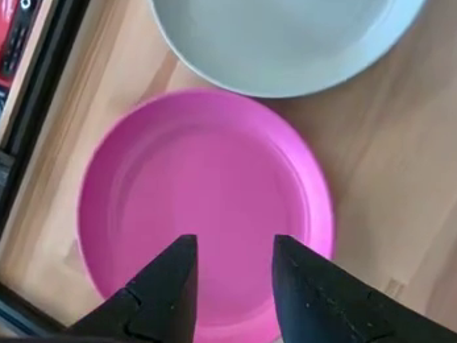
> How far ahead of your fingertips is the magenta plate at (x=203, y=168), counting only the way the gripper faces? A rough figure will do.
It's 22 cm.
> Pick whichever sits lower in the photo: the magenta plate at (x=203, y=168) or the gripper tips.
The gripper tips are lower in the photo.
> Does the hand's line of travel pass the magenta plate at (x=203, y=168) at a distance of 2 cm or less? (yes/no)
no
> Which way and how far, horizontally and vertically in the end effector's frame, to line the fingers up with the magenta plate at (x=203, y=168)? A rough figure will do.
The gripper should go 1 cm left and 5 cm down.
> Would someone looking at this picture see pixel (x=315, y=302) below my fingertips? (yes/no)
Yes.
